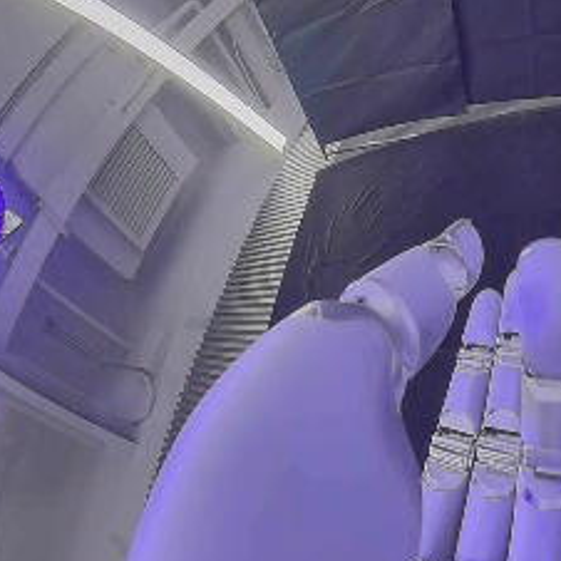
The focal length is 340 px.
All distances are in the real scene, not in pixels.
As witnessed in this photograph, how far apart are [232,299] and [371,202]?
658 mm

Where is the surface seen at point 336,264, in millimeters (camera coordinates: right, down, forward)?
(189, -46, 1160)

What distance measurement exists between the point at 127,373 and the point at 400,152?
4.806 feet

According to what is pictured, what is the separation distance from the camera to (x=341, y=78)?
137.1 cm

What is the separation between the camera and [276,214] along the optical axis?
163.3 cm

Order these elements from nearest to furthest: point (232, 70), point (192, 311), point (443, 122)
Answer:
1. point (443, 122)
2. point (192, 311)
3. point (232, 70)

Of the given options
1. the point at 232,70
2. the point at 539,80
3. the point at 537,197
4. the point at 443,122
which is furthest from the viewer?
the point at 232,70

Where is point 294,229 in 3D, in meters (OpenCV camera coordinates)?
(0.055, -0.173, 1.462)

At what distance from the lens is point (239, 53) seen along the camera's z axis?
2656 millimetres

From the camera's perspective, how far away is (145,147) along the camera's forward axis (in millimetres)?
1866

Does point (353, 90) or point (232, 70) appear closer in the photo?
point (353, 90)

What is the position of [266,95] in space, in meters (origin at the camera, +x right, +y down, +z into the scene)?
(-0.158, -1.179, 2.671)

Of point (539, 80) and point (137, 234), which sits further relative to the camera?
point (137, 234)

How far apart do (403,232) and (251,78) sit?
217.5 centimetres

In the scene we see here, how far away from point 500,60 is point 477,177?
0.445 metres

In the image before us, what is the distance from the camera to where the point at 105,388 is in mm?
1561

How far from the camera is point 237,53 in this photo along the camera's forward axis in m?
2.640

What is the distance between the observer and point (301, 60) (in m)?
1.388

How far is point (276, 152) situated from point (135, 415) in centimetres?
144.9

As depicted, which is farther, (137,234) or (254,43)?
(254,43)

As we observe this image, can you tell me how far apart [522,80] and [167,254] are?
5.737ft

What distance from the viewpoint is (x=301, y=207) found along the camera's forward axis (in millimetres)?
1531

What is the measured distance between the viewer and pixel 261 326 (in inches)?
48.89
